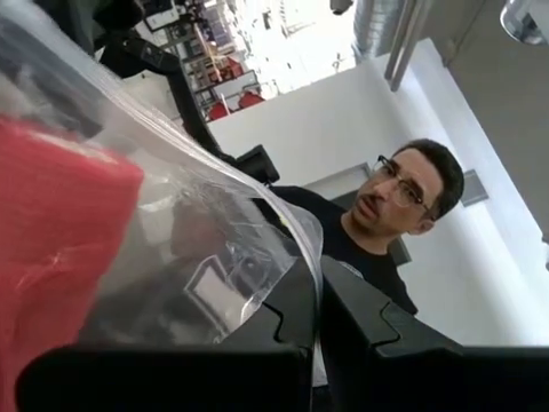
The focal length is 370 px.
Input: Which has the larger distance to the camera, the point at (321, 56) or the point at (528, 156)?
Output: Probably the point at (321, 56).
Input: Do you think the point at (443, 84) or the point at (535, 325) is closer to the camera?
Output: Looks like the point at (535, 325).
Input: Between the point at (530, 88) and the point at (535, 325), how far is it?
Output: The distance is about 145 cm.
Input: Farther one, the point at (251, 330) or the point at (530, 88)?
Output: The point at (530, 88), by depth.
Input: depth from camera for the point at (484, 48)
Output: It's 221 cm away.
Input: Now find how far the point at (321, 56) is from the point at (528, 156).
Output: Approximately 187 cm.
